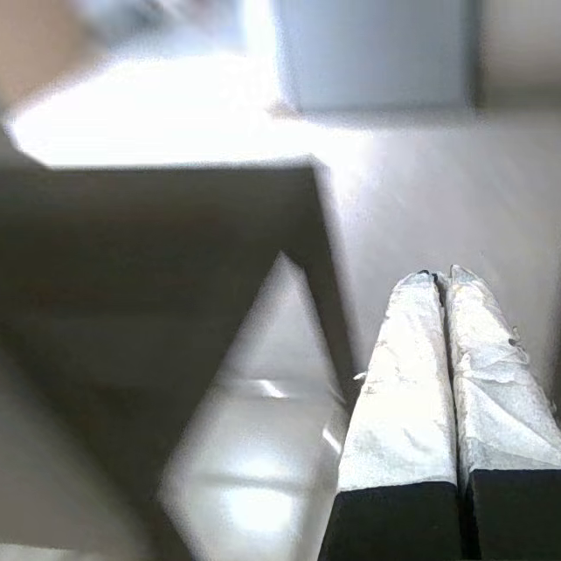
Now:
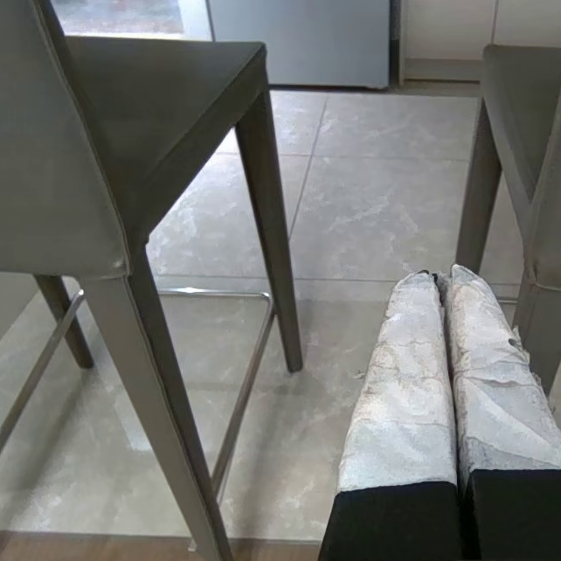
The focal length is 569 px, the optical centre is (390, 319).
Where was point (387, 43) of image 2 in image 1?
[470, 73]
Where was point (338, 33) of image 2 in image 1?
[418, 66]
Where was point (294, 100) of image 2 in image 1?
[369, 141]
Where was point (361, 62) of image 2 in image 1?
[442, 94]
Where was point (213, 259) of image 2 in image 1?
[286, 327]
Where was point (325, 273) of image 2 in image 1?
hidden
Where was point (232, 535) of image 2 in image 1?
out of view
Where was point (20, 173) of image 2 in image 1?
[1, 481]
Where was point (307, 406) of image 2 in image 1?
hidden
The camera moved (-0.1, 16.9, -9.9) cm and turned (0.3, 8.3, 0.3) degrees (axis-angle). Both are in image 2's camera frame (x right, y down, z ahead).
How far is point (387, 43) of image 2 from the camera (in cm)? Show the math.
Match in image 1: (470, 73)
Lens distortion: small
Corrected for the turn = (470, 73) rotated by (-0.3, -8.3, -0.3) degrees = (386, 79)
Disparity in y = 79 − 43 = 36 px
Pixels from centre = 79 − 319 = -240 px
Depth = (focal length × move down − pixels from centre × move ahead) / disparity = (569 × 16.9 − (-240) × (-9.9)) / 36 = (9616.1 − 2376) / 36 = 7240.1 / 36 = 201.1 cm
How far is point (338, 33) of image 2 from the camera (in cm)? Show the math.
Match in image 1: (418, 66)
Lens distortion: small
Corrected for the turn = (418, 66) rotated by (-0.3, -8.3, -0.3) degrees = (334, 69)
Disparity in y = 69 − 33 = 36 px
Pixels from centre = 69 − 319 = -250 px
Depth = (focal length × move down − pixels from centre × move ahead) / disparity = (569 × 16.9 − (-250) × (-9.9)) / 36 = (9616.1 − 2475) / 36 = 7141.1 / 36 = 198.4 cm
